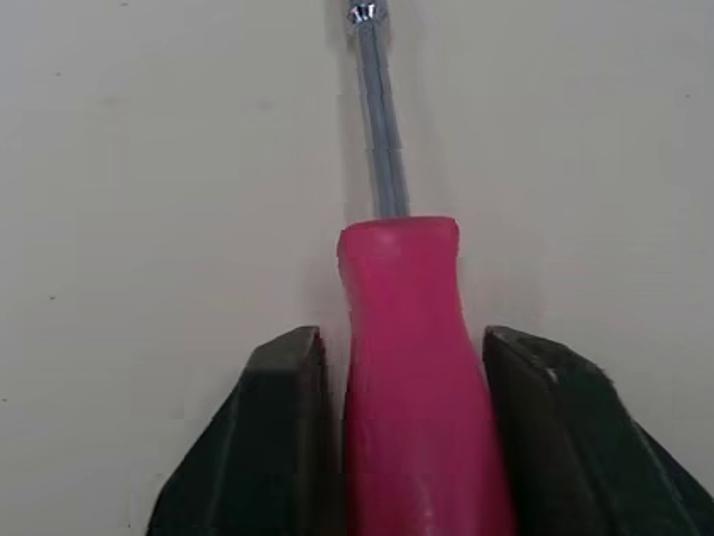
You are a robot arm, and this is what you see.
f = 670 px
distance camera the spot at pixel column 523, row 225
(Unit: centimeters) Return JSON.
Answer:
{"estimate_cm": 11}
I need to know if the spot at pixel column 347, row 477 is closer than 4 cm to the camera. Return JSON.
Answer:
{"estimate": false}
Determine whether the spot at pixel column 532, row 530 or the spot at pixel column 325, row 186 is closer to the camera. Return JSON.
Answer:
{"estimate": "spot at pixel column 532, row 530"}
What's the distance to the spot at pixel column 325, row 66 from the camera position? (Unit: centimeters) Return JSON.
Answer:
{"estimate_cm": 13}
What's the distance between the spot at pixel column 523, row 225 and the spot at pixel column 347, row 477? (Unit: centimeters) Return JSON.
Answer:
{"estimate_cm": 5}
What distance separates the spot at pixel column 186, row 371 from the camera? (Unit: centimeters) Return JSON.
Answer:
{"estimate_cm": 10}
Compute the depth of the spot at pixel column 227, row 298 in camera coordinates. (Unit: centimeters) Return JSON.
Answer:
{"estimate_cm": 11}
